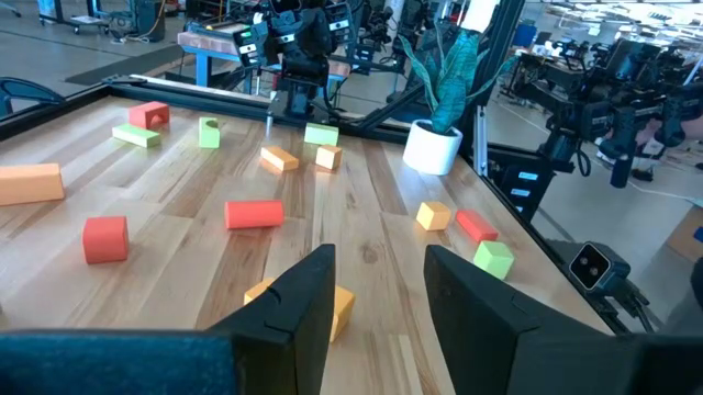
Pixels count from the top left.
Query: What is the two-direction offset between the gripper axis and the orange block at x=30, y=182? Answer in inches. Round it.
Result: 13 inches to the left; 2 inches down
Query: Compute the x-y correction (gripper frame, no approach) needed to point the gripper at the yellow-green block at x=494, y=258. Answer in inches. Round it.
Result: 6 inches to the right; 6 inches down
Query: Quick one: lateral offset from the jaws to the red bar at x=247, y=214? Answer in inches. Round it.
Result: 5 inches to the left
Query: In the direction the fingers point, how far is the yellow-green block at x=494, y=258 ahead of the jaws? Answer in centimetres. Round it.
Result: 26 centimetres
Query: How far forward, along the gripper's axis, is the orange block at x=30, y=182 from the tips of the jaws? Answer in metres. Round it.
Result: 0.24 metres
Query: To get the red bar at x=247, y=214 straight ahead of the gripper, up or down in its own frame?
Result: down
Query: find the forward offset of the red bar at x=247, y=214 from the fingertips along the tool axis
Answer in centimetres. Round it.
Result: 26 centimetres
